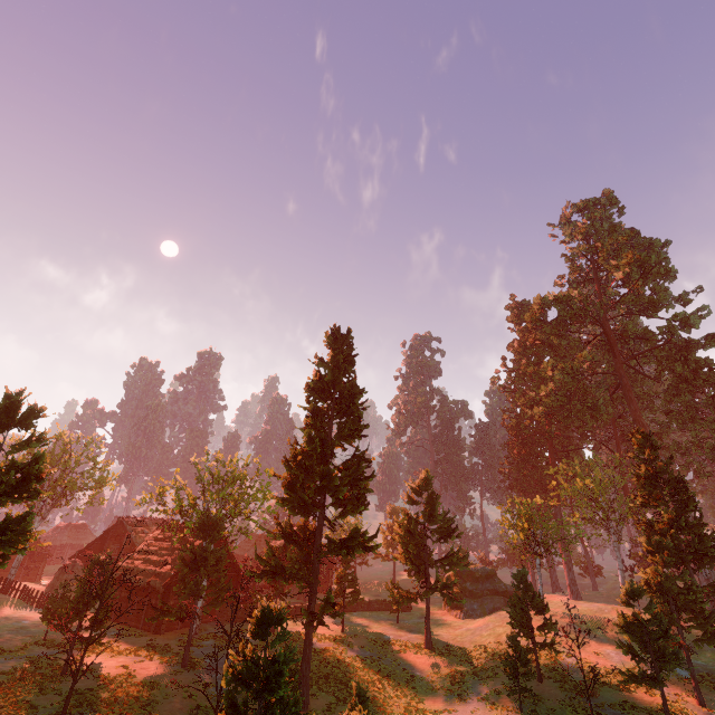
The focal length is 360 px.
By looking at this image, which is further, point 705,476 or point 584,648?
point 705,476

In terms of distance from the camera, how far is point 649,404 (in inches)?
1959

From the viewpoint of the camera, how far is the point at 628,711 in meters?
19.2

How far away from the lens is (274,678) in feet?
40.0

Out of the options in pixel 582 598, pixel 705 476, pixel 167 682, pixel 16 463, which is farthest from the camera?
pixel 582 598

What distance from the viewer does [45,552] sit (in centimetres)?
5281

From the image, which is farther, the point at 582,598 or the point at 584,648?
the point at 582,598

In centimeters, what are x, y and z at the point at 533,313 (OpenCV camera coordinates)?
(2464, -618, 5006)

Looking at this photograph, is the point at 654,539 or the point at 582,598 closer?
the point at 654,539

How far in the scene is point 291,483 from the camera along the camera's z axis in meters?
23.2

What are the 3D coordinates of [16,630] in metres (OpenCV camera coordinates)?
(-26.07, 20.87, 27.31)

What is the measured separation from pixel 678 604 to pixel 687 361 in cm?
3099

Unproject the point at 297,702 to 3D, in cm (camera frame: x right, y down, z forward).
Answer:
(-212, 1222, 1268)

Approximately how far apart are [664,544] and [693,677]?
697cm

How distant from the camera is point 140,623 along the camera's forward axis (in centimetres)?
2942

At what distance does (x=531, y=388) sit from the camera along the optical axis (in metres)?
52.5

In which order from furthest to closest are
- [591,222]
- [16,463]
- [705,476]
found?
[591,222] → [705,476] → [16,463]

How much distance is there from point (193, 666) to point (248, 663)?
1532 centimetres

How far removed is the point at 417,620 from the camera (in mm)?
37969

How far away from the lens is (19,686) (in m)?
18.2

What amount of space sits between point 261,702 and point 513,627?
2026cm

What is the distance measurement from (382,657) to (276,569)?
530 inches

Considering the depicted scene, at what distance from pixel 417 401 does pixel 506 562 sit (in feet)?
109
